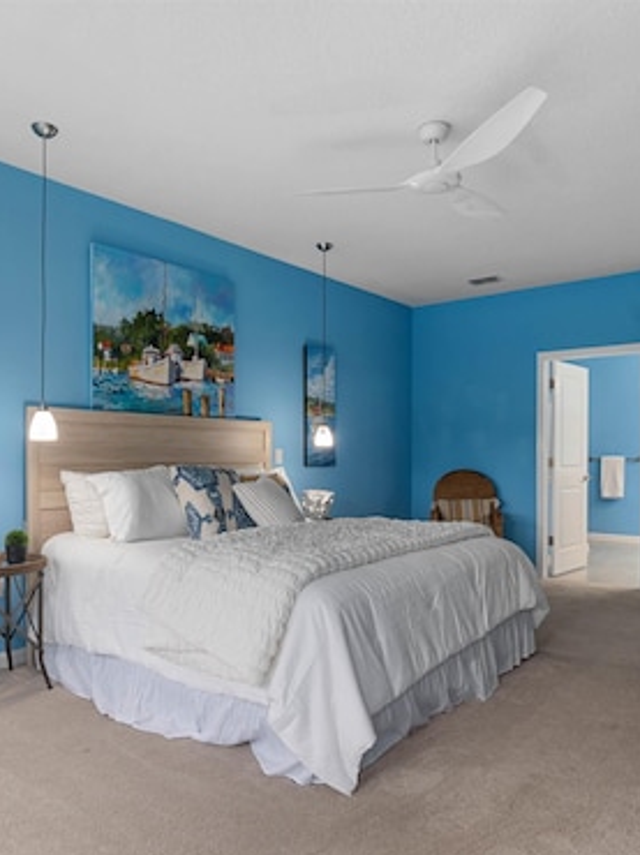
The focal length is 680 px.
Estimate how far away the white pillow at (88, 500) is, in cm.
368.2
